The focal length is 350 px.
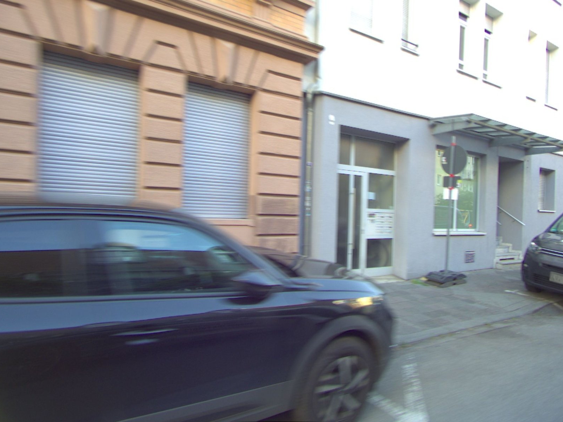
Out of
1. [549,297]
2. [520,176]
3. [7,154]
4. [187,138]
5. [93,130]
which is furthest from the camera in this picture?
[520,176]

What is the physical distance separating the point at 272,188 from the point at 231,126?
123 centimetres

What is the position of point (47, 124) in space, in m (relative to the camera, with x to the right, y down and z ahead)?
(-3.06, -1.09, 4.52)

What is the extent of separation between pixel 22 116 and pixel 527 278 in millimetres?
8132

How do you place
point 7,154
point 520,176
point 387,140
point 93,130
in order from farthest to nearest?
point 520,176 > point 387,140 > point 93,130 > point 7,154

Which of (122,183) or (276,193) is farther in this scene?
(276,193)

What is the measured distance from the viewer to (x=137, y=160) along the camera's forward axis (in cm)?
501

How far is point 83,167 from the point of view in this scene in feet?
15.6

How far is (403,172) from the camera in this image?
7.63 meters

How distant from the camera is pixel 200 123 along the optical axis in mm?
5620

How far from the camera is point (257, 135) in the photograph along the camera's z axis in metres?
5.83

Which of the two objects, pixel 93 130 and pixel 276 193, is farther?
pixel 276 193

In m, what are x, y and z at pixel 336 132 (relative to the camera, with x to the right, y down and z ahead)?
(1.10, -1.51, 6.95)

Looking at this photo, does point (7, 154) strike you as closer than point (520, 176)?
Yes

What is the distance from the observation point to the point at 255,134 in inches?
229

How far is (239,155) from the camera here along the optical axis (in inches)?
236

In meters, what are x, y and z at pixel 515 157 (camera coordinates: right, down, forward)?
(6.75, -1.49, 10.04)

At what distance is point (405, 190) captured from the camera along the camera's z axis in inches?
299

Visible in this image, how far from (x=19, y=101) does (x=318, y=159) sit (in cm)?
438

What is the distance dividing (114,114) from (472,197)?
875cm

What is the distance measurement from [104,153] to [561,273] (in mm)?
7611

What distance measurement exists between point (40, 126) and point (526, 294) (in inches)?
334

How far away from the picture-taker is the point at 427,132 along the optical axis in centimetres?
788
